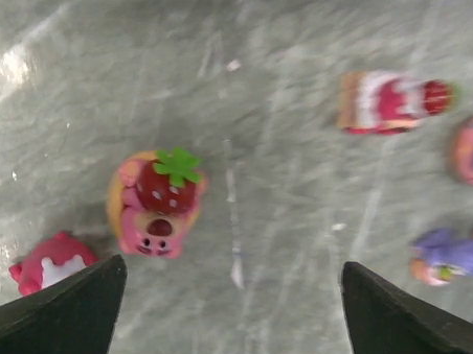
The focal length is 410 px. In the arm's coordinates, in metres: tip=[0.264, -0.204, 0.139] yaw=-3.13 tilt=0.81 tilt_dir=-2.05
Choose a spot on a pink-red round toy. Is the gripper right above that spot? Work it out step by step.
Pink-red round toy: at (157, 186)
Spot straight below the gripper: (170, 225)
Gap right in the picture ≈ -0.009 m
Gap up in the picture ≈ 0.022 m
Picture right, in the arm's axes = (cos(yaw), sin(yaw)) = (cos(-3.13), sin(-3.13)) = (-1.000, -0.012)
Picture up, in the arm's axes = (-sin(yaw), cos(yaw)) = (0.012, -1.000)
Move = gap right · picture right + gap up · picture up = -0.009 · (-1.000, -0.012) + 0.022 · (0.012, -1.000) = (0.009, -0.022) m
New position = tip + move = (0.264, -0.204) + (0.009, -0.022) = (0.273, -0.226) m
Distance to move = √(0.009² + (-0.022)²) = 0.024 m
Lined up (within 0.02 m)? 0.024 ≥ 0.02, so no
